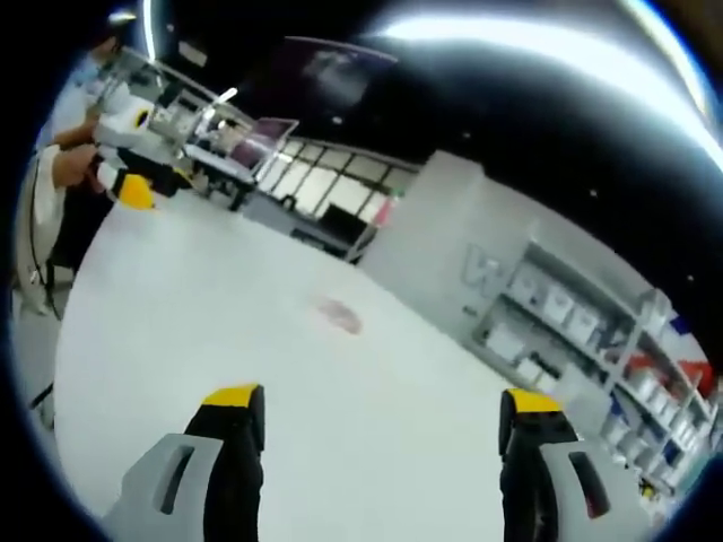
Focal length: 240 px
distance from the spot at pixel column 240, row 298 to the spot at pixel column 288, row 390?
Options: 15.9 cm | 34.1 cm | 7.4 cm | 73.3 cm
15.9 cm
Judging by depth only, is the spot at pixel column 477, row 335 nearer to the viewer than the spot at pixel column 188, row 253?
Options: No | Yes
No
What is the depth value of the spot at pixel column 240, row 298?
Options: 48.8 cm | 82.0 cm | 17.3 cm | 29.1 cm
29.1 cm
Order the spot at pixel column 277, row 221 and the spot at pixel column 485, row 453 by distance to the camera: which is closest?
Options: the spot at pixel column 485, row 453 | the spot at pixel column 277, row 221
the spot at pixel column 485, row 453
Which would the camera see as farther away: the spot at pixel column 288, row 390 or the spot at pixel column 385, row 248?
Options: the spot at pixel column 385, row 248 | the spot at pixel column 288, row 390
the spot at pixel column 385, row 248
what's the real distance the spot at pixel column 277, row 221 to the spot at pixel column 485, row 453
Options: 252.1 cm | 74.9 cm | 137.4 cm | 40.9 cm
252.1 cm
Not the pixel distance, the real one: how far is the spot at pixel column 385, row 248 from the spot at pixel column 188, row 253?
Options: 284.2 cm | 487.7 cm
284.2 cm
